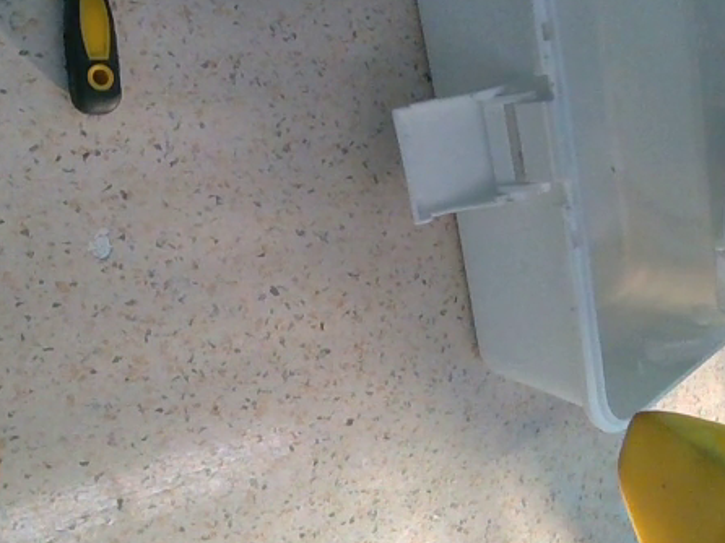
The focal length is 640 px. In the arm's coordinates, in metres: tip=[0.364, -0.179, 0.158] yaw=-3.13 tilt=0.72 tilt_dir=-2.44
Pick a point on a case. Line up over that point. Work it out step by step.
Case: pixel (621, 116)
Going straight down, the gripper lands at: (67, 300)
Offset right in the picture ≈ 0.294 m
Offset up in the picture ≈ 0.079 m
Picture right, in the arm's axes = (cos(yaw), sin(yaw)) = (cos(-3.13), sin(-3.13)) = (-1.000, -0.012)
Picture up, in the arm's axes = (-sin(yaw), cos(yaw)) = (0.012, -1.000)
Move = offset right × picture right + offset up × picture up = 0.294 × (-1.000, -0.012) + 0.079 × (0.012, -1.000) = (-0.293, -0.083) m
New position = tip + move = (0.364, -0.179) + (-0.293, -0.083) = (0.071, -0.262) m
Length of the move = √((-0.293)² + (-0.083)²) = 0.305 m
Already lined up (within 0.02 m)? 0.305 ≥ 0.02, so no
